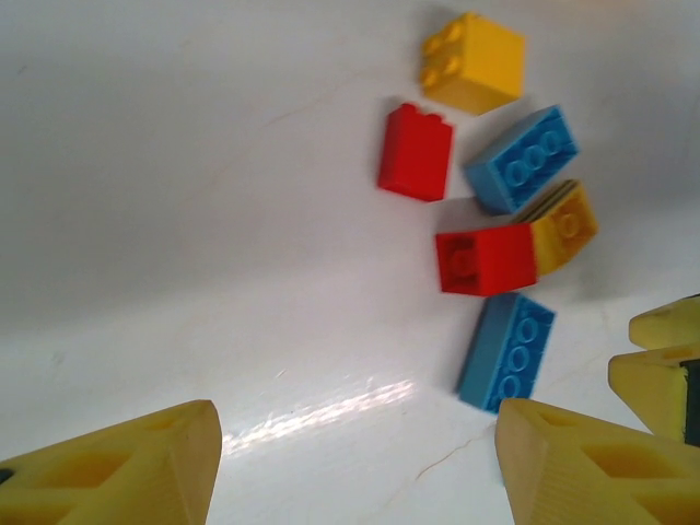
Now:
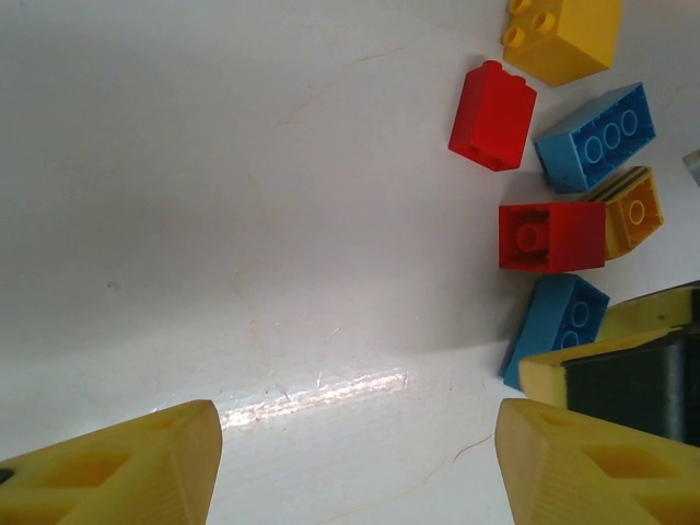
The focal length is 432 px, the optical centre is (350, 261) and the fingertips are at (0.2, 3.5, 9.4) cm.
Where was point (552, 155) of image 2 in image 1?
[479, 182]
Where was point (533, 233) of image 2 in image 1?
[466, 259]
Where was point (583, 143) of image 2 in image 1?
[506, 169]
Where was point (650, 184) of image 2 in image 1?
[579, 197]
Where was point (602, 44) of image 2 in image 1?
[509, 79]
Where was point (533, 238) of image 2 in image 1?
[467, 263]
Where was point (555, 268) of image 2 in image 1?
[488, 291]
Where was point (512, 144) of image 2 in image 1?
[434, 180]
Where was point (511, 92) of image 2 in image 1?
[427, 132]
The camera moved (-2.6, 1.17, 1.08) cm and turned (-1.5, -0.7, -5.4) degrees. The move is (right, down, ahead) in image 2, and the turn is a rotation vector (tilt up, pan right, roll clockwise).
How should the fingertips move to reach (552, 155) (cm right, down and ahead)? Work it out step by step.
Match in image 1: (479, 182)
Lens distortion: small
With the camera's turn undone = (479, 182) rotated by (1.5, 0.7, 5.4) degrees = (493, 183)
Disparity in x = 493 - 552 = -59 px
Pixels from centre = 493 - 350 = 143 px
Depth = (focal length * move right - pixels from centre * move ahead) / disparity = (432 * (-2.6) - 143 * 1.08) / (-59) = (-1123.2 - 154.44) / (-59) = -1277.64 / (-59) = 21.7 cm
Right of the camera: about 10.3 cm
Down from the camera: about -5.3 cm
Offset = (right, down, depth) - fingertips = (10.3, -5.3, 21.7) - (0.2, 3.5, 9.4) = (10.1, -8.8, 12.3) cm
Would closing now pinch that exact spot? no
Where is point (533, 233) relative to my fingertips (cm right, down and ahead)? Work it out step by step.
Match in image 1: (466, 259)
Lens distortion: small
With the camera's turn undone = (466, 259) rotated by (1.5, 0.7, 5.4) degrees = (472, 259)
Disparity in x = 472 - 533 = -61 px
Pixels from centre = 472 - 350 = 122 px
Depth = (focal length * move right - pixels from centre * move ahead) / disparity = (432 * (-2.6) - 122 * 1.08) / (-61) = (-1123.2 - 131.76) / (-61) = -1254.96 / (-61) = 20.6 cm
Right of the camera = (x - centre x) * depth / focal length = (533 - 350) * 20.6 / 432 = 8.7 cm
Down from the camera = (y - centre y) * depth / focal length = (233 - 261) * 20.6 / 432 = -1.3 cm
Offset = (right, down, depth) - fingertips = (8.7, -1.3, 20.6) - (0.2, 3.5, 9.4) = (8.5, -4.8, 11.2) cm
Would closing now pinch that exact spot? no
